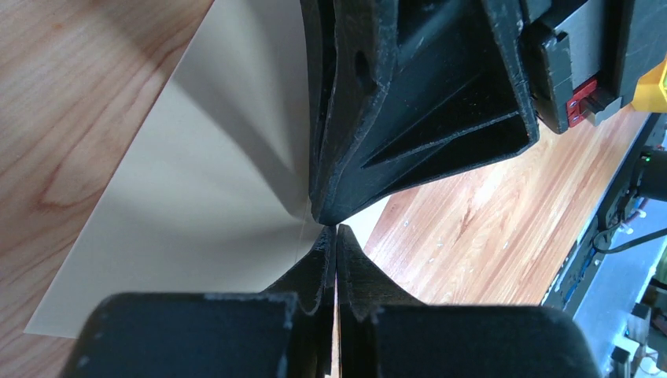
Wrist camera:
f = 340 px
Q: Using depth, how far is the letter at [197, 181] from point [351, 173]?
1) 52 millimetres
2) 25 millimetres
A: 1)
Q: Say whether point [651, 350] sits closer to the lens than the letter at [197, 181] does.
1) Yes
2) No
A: 2)
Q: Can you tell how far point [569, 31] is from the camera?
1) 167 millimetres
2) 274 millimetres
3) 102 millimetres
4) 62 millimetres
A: 4)
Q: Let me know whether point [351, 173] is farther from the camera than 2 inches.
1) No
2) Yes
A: 2)
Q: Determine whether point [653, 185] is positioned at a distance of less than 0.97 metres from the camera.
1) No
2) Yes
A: 2)
